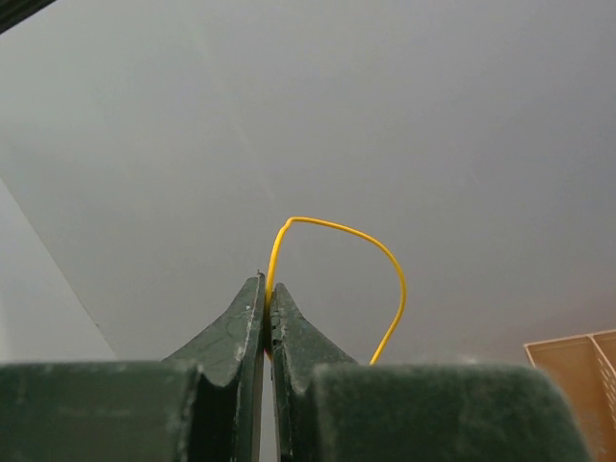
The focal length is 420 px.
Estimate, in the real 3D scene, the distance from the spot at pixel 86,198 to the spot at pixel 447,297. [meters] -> Approx. 0.589 m
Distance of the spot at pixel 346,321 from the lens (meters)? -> Approx. 0.688 m
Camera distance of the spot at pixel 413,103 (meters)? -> Approx. 0.564 m
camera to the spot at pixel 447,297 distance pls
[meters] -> Approx. 0.659 m
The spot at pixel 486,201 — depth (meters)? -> Approx. 0.604 m
